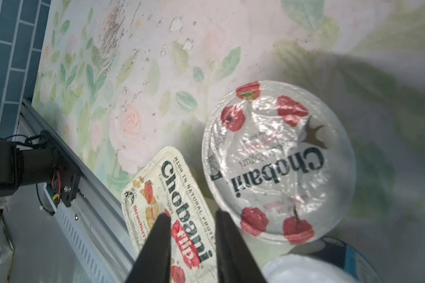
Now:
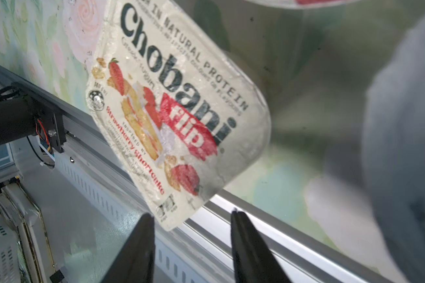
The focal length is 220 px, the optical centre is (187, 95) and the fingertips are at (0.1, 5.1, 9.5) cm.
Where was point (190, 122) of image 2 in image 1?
[188, 243]
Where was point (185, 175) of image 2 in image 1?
[177, 273]
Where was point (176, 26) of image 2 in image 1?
[193, 191]
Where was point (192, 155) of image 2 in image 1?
[184, 263]
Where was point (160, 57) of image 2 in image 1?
[180, 200]
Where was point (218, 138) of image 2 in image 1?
[201, 258]
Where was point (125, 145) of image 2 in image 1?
[140, 236]
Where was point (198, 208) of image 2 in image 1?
out of view
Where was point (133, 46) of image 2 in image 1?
[165, 183]
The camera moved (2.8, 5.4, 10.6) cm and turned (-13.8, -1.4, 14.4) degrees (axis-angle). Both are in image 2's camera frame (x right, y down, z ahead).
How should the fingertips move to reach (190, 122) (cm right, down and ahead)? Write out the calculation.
Match in image 1: (188, 243)
Lens distortion: small, but non-square pixels can throw off triangulation
Depth ≈ 10.1 cm
Right of the camera = (x − centre x) × depth ÷ focal length = (190 − 187) × 10.1 ÷ 220 = 0.1 cm
Down from the camera = (y − centre y) × depth ÷ focal length = (122 − 95) × 10.1 ÷ 220 = 1.2 cm
Offset = (right, down, depth) − fingertips = (0.1, 1.2, 10.1) − (0.1, 5.1, 9.5) = (0.0, -3.9, 0.6) cm
Between the fingers? no
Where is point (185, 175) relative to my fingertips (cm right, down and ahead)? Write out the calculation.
Match in image 1: (177, 273)
Lens distortion: small, but non-square pixels can throw off triangulation
Depth ≈ 11.0 cm
Right of the camera ≈ -0.1 cm
Down from the camera ≈ 3.7 cm
Offset = (right, down, depth) − fingertips = (-0.1, 3.7, 11.0) − (0.1, 5.1, 9.5) = (-0.2, -1.4, 1.5) cm
Between the fingers? no
